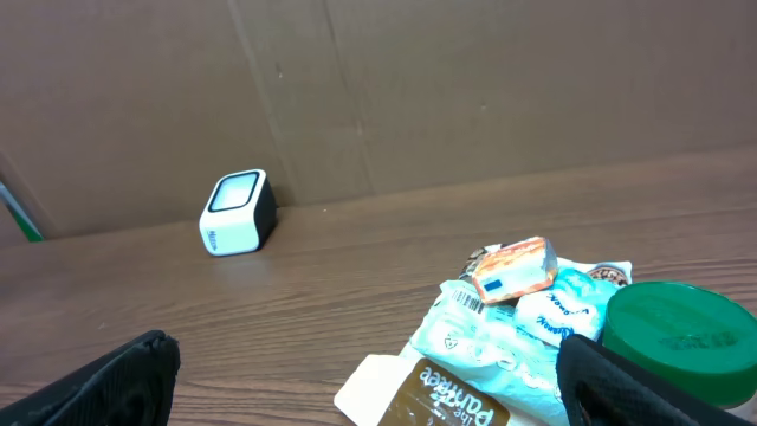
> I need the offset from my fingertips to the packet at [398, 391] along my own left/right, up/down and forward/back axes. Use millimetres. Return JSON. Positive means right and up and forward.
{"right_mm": 15, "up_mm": -151, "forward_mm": 117}
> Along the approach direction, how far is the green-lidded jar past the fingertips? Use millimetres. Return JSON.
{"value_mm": 80}
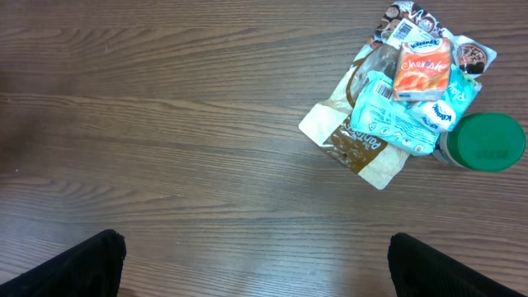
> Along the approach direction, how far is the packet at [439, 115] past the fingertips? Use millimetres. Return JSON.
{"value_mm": 228}
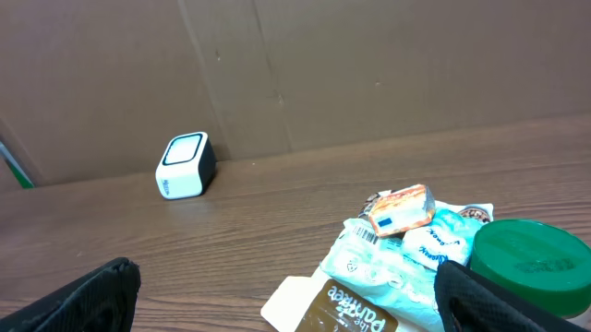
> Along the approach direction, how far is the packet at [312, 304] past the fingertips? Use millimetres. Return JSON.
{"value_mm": 116}
